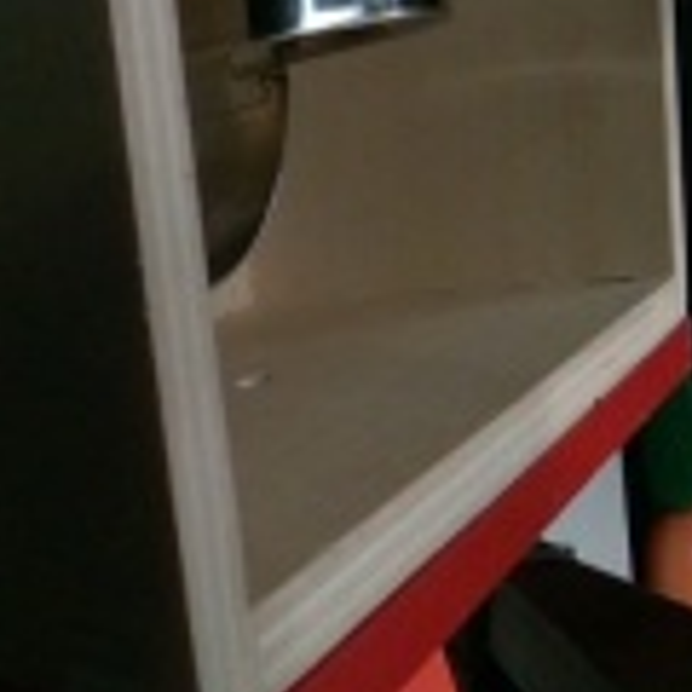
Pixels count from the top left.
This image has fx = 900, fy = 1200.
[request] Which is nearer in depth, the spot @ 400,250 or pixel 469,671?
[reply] Pixel 469,671.
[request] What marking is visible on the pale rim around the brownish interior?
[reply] Faint lengthwise streaks
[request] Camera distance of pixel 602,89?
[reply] 13.2 centimeters.
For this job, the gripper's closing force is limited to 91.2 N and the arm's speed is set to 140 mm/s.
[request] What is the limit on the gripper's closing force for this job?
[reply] The gripper's closing force is limited to 91.2 N.
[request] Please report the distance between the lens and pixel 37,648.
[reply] 6.7 centimeters.
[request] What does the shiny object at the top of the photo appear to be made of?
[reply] Polished metal
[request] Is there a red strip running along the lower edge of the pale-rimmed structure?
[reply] Yes, a red strip runs along its lower edge.
